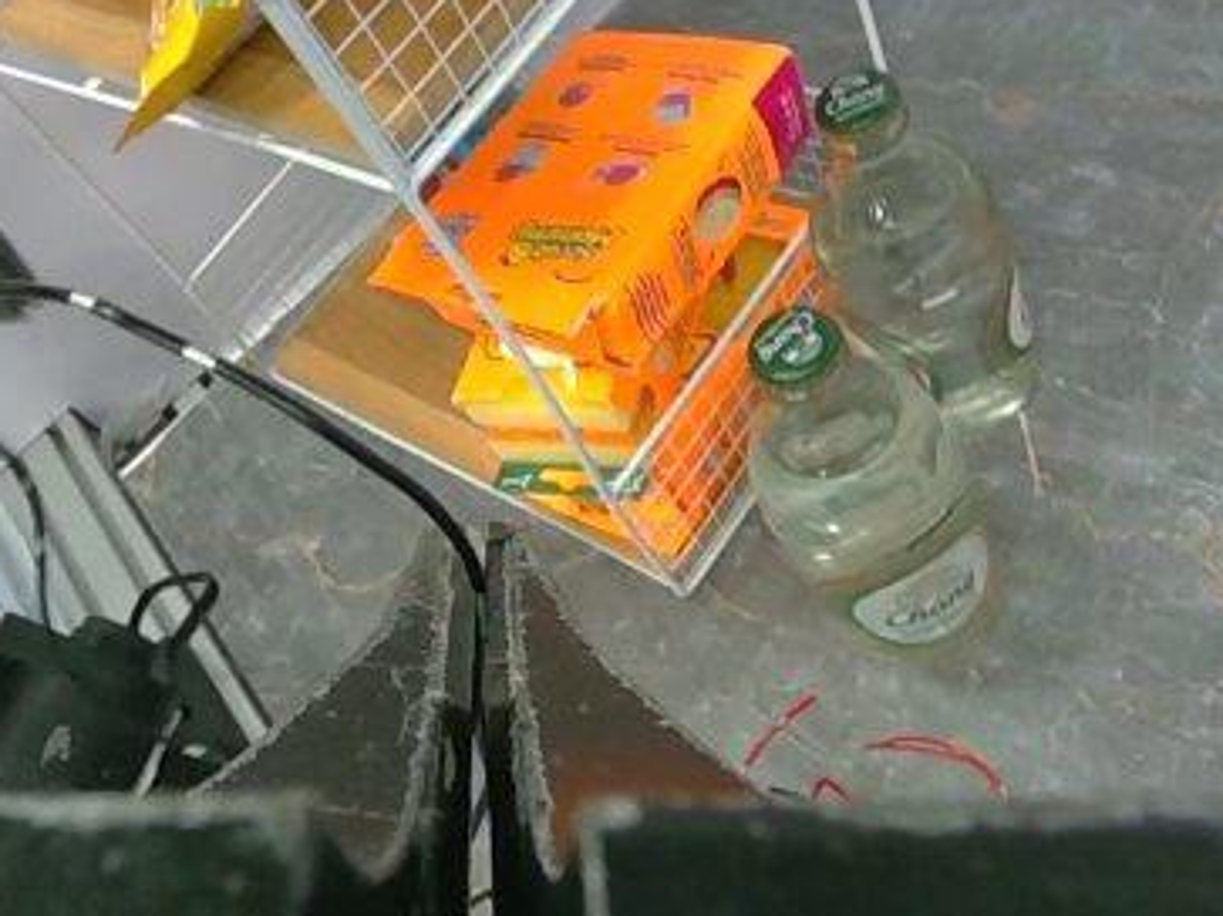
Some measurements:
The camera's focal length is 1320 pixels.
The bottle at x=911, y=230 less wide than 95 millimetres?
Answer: yes
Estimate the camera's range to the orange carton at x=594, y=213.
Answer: 467 millimetres
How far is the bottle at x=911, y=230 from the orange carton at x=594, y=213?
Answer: 108 millimetres
